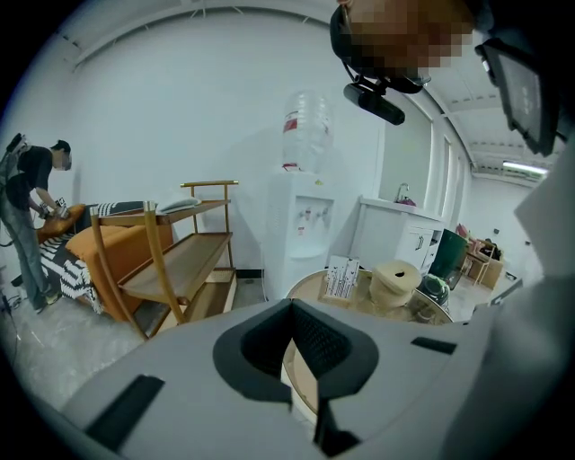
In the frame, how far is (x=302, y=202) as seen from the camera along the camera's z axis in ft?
1.961

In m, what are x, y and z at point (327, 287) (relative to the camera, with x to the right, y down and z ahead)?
(0.112, 0.173, 0.384)

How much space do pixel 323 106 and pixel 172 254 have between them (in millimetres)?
1053

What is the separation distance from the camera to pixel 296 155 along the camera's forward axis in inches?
24.05

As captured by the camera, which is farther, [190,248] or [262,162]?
[262,162]

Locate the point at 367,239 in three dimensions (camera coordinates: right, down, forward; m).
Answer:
(0.670, 0.078, 1.097)

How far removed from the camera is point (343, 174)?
1046 millimetres

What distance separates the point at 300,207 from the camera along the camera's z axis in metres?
0.606

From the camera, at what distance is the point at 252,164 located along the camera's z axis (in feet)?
2.878

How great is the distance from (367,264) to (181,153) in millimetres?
1706

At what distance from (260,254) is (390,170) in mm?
1560

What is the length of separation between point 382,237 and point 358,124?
0.999 meters

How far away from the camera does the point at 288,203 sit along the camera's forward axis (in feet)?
1.890

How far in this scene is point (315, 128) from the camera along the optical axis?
1.872ft

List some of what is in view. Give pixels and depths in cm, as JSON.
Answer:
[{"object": "wooden shelf", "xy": [179, 261], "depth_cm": 47.3}]

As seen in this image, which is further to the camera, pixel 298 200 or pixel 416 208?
pixel 416 208

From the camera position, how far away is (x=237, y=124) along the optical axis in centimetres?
77.0

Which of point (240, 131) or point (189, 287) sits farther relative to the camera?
point (240, 131)
